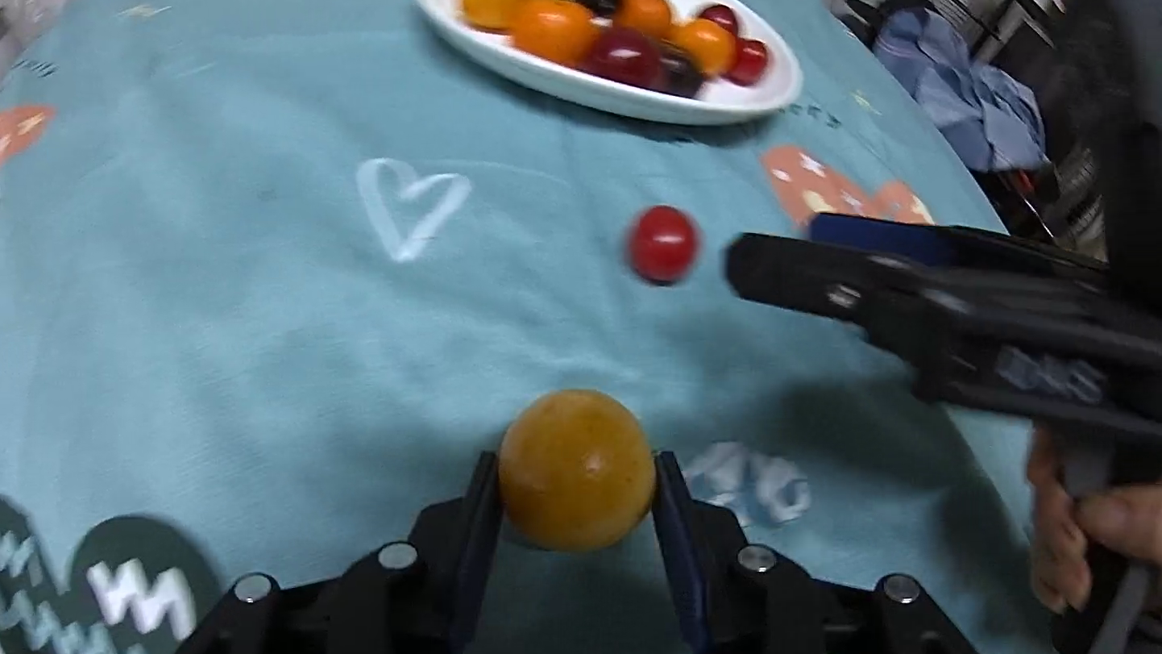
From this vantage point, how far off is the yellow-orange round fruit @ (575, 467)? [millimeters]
Approx. 100 mm

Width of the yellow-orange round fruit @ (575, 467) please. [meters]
Approx. 0.035 m

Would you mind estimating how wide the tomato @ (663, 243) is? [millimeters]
Approx. 27 mm

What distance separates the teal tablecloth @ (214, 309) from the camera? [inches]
Approx. 5.5 in

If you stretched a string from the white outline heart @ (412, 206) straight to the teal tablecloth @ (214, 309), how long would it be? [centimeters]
Approx. 8.6 cm

